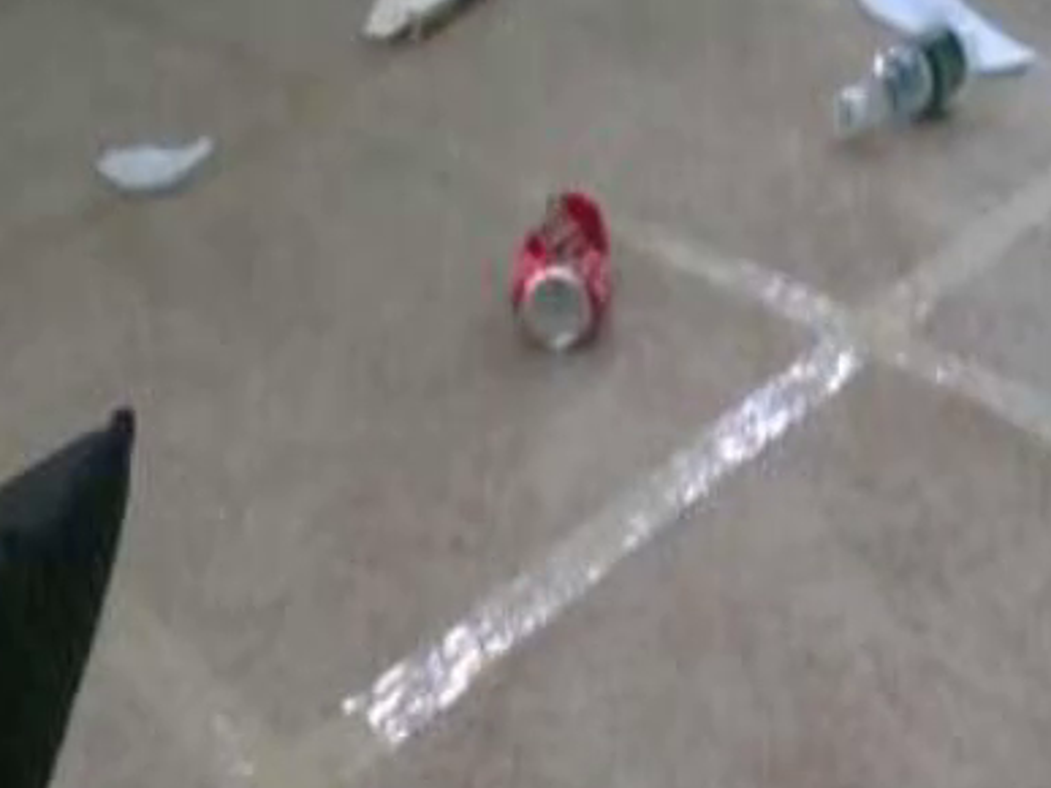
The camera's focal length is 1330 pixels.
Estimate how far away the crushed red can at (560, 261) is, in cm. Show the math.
True size: about 11.9 cm
Endpoints: (560, 194), (560, 349)
Apparent size = 349 - 194 = 155 px
Distance = focal length * true size / apparent size = 1330 * 11.9 / 155 = 102.1 cm
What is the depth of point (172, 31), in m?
1.629
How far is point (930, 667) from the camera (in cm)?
75.4
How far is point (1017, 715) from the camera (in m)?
0.722
